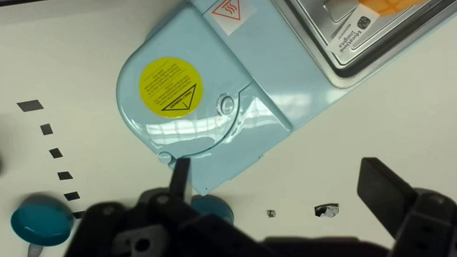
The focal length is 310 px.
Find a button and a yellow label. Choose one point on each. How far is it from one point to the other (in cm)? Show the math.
Button: pixel (227, 102), depth ≈ 33.1 cm
Yellow label: pixel (171, 83), depth ≈ 32.0 cm
Gap across the image ≈ 6.1 cm
Depth gap = 33.1 - 32.0 = 1.1 cm
Total distance = sqrt(gap across the image^2 + depth gap^2) = sqrt(6.1^2 + 1.1^2) = 6.2 cm
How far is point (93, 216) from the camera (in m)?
0.105
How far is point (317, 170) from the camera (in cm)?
57.4
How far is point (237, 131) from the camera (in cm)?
34.7
